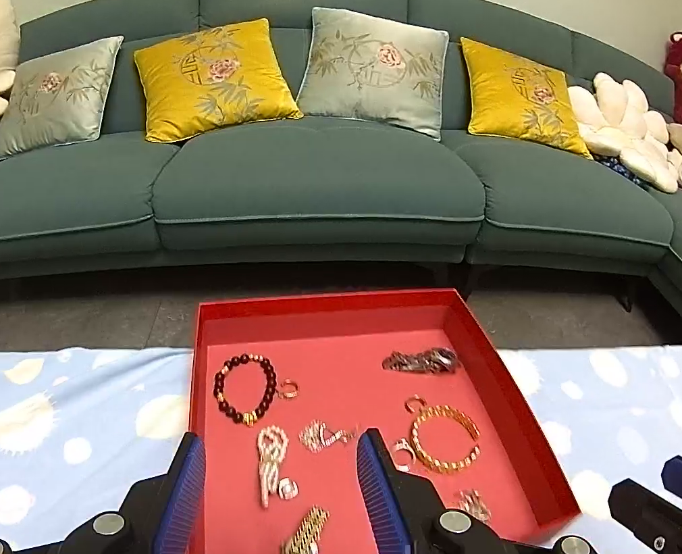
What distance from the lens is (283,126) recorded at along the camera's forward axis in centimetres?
103.1

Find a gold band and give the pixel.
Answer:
(304, 541)

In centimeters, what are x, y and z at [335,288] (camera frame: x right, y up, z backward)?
(-1.5, -3.2, -114.0)

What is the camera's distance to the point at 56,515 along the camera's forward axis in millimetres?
206

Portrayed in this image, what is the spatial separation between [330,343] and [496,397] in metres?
0.158

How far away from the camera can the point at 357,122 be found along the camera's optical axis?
1109 mm

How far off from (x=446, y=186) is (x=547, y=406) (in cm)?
61.5

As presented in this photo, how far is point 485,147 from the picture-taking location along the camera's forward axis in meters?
1.040

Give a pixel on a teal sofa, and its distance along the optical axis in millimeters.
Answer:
(315, 203), 822 millimeters

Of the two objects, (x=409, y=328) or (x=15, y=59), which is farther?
(x=15, y=59)

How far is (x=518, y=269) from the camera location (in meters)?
1.316

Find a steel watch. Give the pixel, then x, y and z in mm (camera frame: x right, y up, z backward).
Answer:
(423, 359), at (74, -71, -364)

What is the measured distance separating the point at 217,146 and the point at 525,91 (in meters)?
0.943

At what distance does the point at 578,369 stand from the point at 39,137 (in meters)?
1.341

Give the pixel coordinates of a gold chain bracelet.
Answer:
[442, 465]

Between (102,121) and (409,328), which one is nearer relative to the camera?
(409,328)

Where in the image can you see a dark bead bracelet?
(221, 390)

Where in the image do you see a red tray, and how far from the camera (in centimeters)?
(338, 369), 36.0 centimeters

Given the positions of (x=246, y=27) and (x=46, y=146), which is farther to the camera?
(x=246, y=27)

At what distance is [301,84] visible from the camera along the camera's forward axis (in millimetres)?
1161

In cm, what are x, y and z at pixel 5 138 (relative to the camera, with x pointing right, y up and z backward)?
(-98.1, 47.4, -92.2)

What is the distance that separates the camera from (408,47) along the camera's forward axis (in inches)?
43.36

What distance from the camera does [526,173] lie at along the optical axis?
3.089 ft
